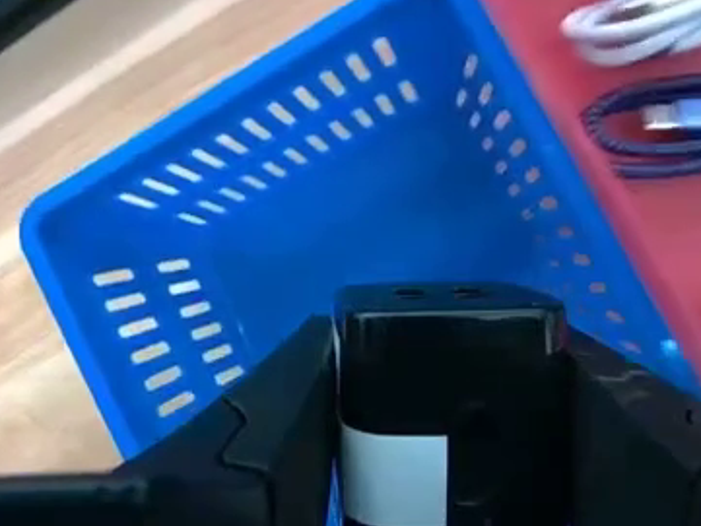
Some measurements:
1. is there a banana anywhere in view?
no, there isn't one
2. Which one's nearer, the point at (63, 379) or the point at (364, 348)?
the point at (364, 348)
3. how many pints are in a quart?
2 pints
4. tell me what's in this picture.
a black gripper is over an empty blue plastic basket on a light wood surface, with a white cable and a dark cable on something red beside it.
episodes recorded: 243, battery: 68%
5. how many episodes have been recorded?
243 episodes
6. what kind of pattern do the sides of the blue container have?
the sides have rows of small rounded slots cut through them.
